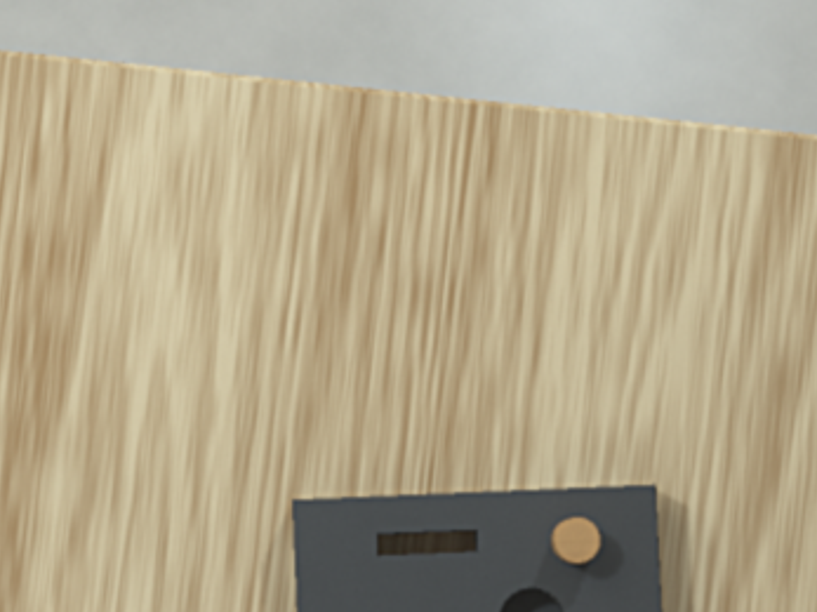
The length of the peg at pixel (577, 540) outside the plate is 1 cm.
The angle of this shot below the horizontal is 82 deg.
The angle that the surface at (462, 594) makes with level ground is 0 deg.
